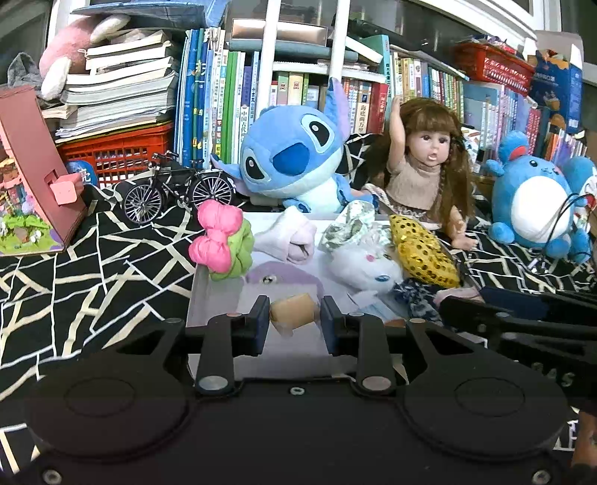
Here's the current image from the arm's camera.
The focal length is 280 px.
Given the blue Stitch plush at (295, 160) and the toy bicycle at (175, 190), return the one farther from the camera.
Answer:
It would be the toy bicycle.
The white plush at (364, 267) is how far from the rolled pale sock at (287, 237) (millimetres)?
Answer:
approx 93 millimetres
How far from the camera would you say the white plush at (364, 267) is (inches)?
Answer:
Looks like 10.8 inches.
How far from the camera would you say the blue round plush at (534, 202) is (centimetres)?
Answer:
The depth is 37.8 centimetres.
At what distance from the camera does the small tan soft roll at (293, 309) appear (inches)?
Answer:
Approximately 6.0 inches.
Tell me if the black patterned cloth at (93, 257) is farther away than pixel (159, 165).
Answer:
nope
